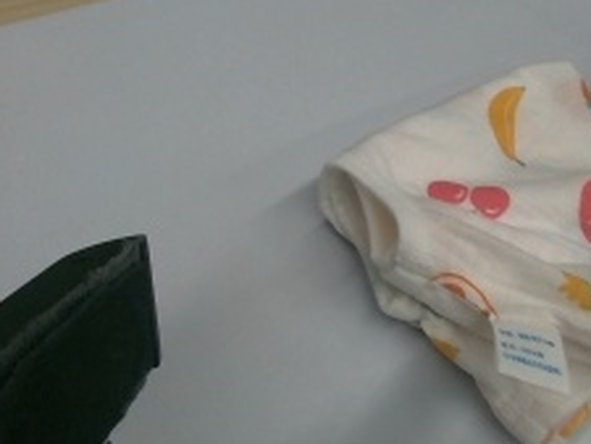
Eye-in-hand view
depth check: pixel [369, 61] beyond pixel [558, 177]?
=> Yep
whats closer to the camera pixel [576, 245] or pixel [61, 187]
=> pixel [576, 245]
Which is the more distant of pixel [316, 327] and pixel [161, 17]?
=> pixel [161, 17]
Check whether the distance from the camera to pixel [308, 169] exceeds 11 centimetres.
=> Yep
